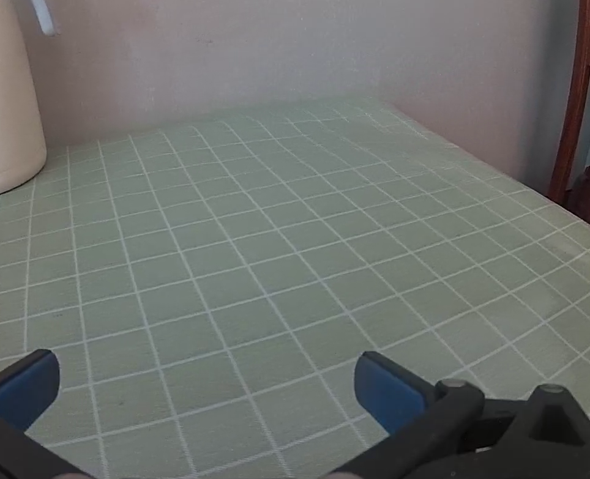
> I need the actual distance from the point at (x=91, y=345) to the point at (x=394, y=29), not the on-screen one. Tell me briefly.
Somewhere around 592 mm.
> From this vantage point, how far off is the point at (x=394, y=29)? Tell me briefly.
Close to 611 mm.
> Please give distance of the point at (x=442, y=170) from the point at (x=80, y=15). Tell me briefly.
Just about 422 mm.
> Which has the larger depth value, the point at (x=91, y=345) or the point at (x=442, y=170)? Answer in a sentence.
The point at (x=442, y=170) is the farther one.
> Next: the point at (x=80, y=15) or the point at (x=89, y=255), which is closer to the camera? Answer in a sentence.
The point at (x=89, y=255) is closest.
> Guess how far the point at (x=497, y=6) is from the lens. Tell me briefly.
Maybe 672 mm.
